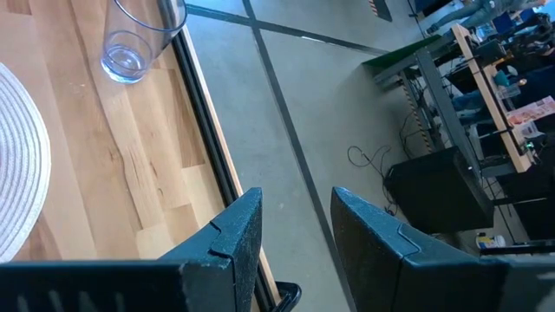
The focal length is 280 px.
Determine the additional camera distance of point (391, 18) over point (173, 16). No need to be exact.
Answer: 3.6 m
Based on this photo, what's the distance between point (502, 68) and point (536, 114)? No need to be exact.
Answer: 0.5 m
For this image, determine the depth of point (452, 39). No need to be exact.
Answer: 2.4 m
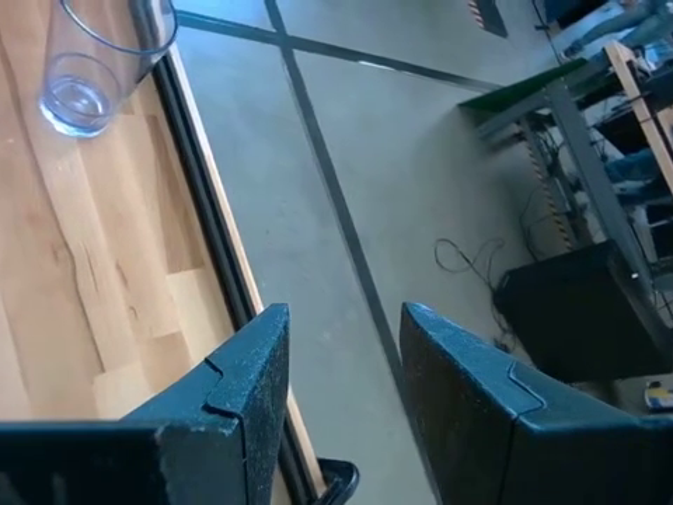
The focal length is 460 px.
Determine the additional camera distance of point (511, 65) over point (136, 404). No need to be exact.
Answer: 3.5 m
Based on this photo, what's the distance between point (599, 58) and point (511, 65)? No need to be exact.
Answer: 1.5 m
For this image, determine the depth of point (539, 145). No need to be exact.
Answer: 2.9 m
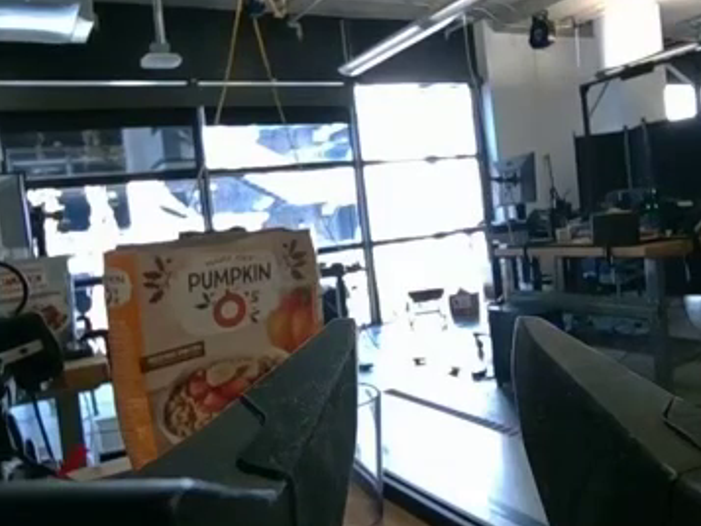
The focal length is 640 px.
Based on this photo, what's the distance between point (63, 201) and point (409, 403)? No need to be exact.
Answer: 3.1 m
For this image, determine the depth of point (289, 32). No need to be exact.
Answer: 5.8 m
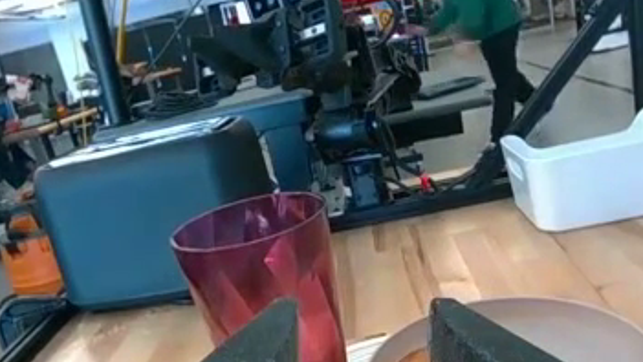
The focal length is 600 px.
Based on this photo, what's the distance between point (112, 304) and point (585, 276)? No need to be exact.
Answer: 0.5 m
For this image, determine the depth of point (585, 276). No need to be exact.
Answer: 0.5 m
